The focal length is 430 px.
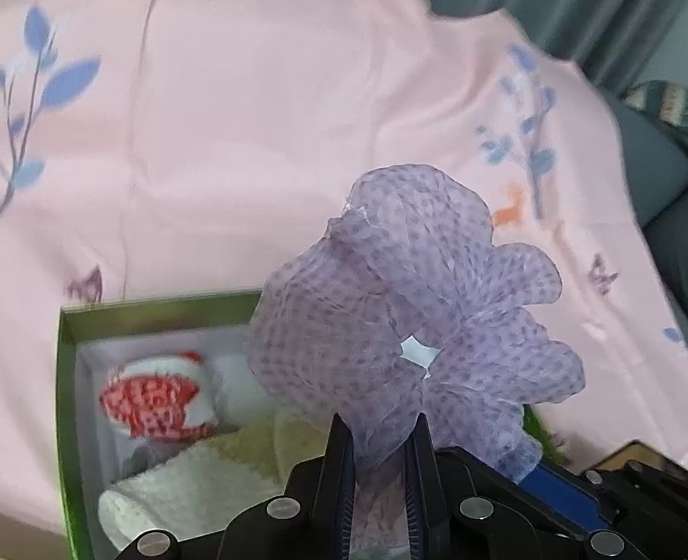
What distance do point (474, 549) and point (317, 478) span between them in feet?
0.126

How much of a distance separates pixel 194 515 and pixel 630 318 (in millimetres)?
566

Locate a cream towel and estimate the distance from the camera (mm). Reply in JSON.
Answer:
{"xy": [191, 487], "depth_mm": 179}

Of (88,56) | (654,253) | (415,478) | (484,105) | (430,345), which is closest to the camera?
(415,478)

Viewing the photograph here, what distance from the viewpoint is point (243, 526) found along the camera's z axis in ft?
0.228

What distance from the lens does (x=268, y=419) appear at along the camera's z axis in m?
0.245

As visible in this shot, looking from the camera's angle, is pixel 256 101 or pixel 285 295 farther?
pixel 256 101

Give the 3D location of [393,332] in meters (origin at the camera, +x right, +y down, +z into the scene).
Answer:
(0.013, 0.014, 0.112)

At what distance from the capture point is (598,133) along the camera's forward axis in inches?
21.56

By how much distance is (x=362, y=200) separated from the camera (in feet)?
0.428

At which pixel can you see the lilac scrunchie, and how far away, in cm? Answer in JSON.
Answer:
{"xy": [420, 319], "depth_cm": 11.6}

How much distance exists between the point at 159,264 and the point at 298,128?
19.7cm

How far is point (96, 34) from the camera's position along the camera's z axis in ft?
1.005

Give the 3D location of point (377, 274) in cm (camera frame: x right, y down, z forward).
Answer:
(0.9, -0.2, 12.0)

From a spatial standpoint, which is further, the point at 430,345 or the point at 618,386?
the point at 618,386

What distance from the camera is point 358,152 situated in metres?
0.451

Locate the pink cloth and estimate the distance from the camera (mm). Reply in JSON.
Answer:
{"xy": [177, 117], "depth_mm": 369}

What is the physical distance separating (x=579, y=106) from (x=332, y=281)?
60.4 cm

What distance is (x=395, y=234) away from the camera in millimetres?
123

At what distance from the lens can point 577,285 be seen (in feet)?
1.560

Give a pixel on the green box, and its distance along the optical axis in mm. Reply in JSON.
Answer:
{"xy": [69, 431], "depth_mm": 173}
